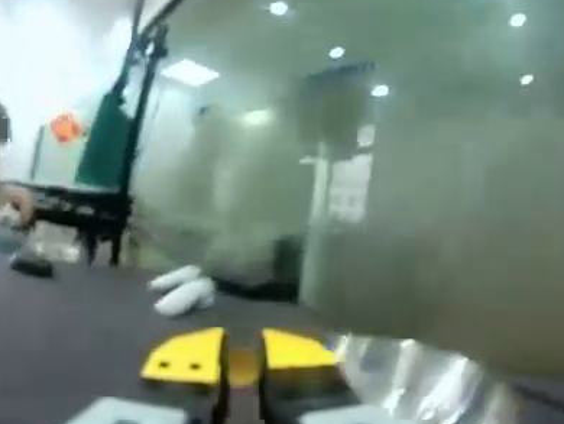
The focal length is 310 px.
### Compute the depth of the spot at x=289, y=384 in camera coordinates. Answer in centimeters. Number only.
7

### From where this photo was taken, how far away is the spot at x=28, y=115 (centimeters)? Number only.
224

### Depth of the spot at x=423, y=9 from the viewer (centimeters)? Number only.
50

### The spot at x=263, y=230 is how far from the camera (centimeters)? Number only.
83

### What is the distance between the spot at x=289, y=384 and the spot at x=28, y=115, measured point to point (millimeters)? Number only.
3563

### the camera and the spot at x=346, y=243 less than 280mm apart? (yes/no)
no

